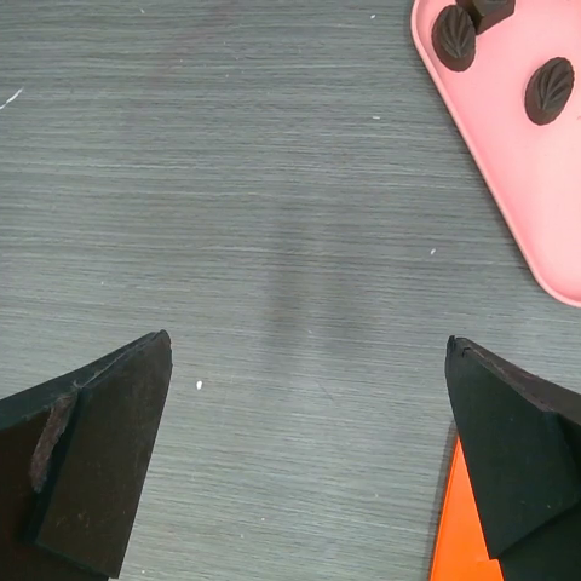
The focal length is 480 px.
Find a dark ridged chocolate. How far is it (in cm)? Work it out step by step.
Position in the image: (453, 33)
Endpoints: (432, 38), (475, 38)
Apparent size = 475 - 432 = 43 px
Physical size ≈ 2.4 cm
Distance = focal length * physical size / apparent size = 480 * 2.4 / 43 = 26.8 cm
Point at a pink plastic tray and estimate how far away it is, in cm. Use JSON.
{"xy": [552, 176], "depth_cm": 28.1}
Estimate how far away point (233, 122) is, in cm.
30.7
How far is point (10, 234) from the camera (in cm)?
32.9
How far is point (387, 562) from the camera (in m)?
0.296
